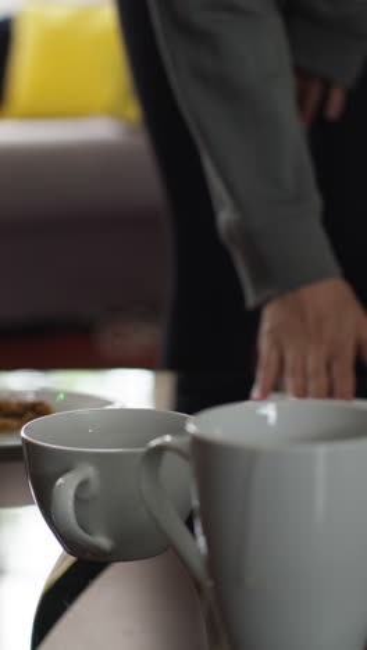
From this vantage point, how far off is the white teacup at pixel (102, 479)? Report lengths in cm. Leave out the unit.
84.2
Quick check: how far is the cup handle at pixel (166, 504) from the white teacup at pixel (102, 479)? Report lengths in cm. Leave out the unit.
5.7
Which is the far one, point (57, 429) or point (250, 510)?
point (57, 429)
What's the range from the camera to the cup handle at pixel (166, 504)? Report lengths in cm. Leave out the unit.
79.7
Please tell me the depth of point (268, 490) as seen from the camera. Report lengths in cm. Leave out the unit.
73.3
